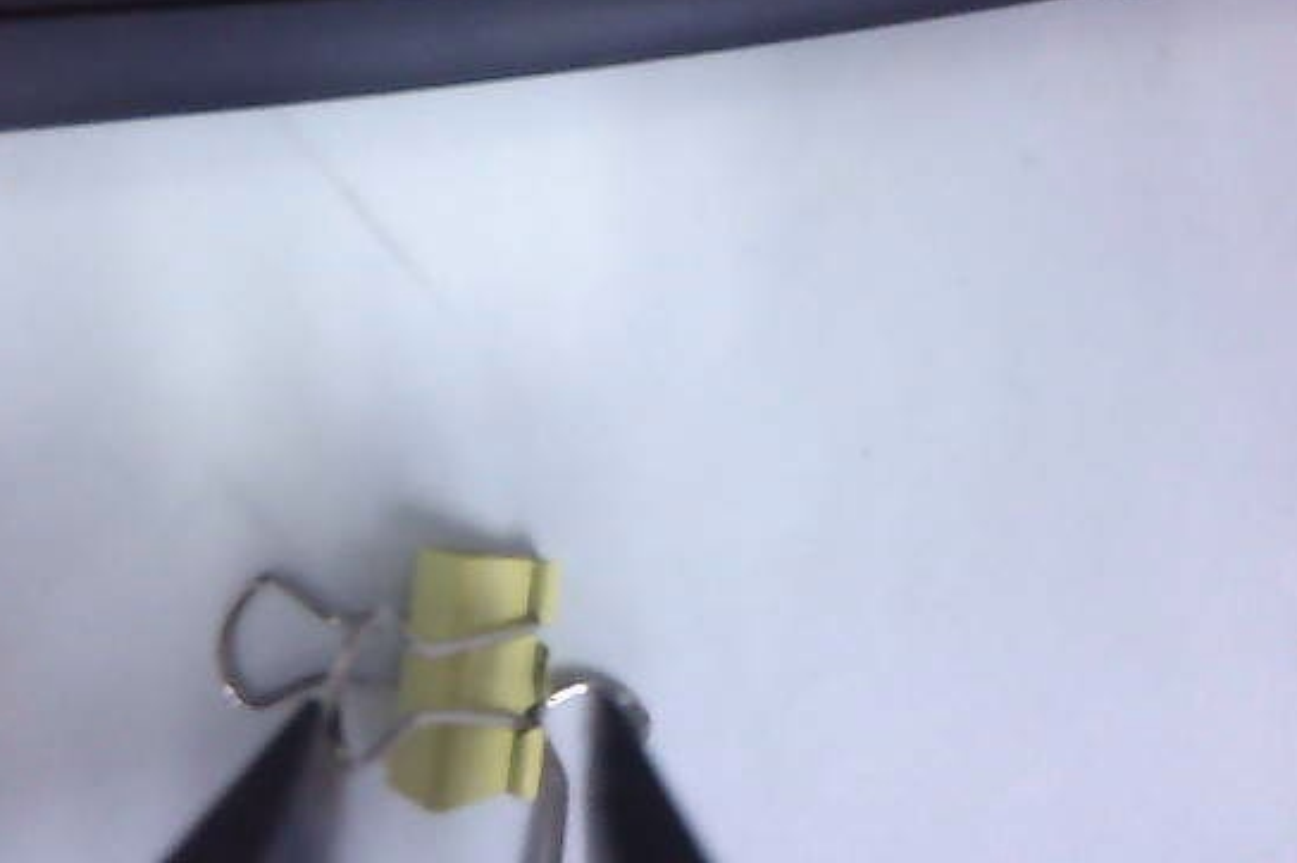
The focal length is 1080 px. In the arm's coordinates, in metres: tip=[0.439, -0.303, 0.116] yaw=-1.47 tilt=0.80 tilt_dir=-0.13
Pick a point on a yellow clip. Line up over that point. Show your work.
Yellow clip: pixel (473, 678)
Going straight down, the gripper lands at: (433, 700)
Gap right in the image ≈ 0.004 m
Gap up in the image ≈ 0.003 m
Image right, in the arm's axes = (cos(yaw), sin(yaw)) = (cos(-1.47), sin(-1.47)) = (0.101, -0.995)
Image up, in the arm's axes = (-sin(yaw), cos(yaw)) = (0.995, 0.101)
Move = gap right × image right + gap up × image up = 0.004 × (0.101, -0.995) + 0.003 × (0.995, 0.101) = (0.003, -0.004) m
New position = tip + move = (0.439, -0.303) + (0.003, -0.004) = (0.442, -0.307) m
Length of the move = √(0.003² + (-0.004)²) = 0.005 m
Already lined up (within 0.02 m)? 0.005 < 0.02, so yes
